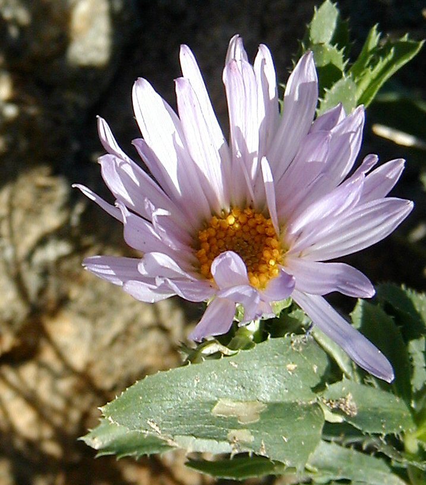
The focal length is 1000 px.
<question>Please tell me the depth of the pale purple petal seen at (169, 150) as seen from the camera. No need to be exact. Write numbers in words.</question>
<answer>Sixteen centimetres</answer>
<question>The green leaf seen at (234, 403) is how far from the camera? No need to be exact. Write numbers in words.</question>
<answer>Fifteen centimetres</answer>
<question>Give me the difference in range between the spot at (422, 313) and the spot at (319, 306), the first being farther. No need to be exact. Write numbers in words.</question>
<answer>Three centimetres</answer>
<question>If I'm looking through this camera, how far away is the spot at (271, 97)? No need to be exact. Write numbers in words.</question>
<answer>Sixteen centimetres</answer>
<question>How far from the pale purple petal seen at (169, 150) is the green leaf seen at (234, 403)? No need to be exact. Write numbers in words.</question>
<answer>Four centimetres</answer>
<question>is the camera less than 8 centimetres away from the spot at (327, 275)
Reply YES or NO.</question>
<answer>NO</answer>
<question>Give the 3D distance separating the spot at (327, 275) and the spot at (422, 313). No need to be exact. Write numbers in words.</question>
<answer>Four centimetres</answer>
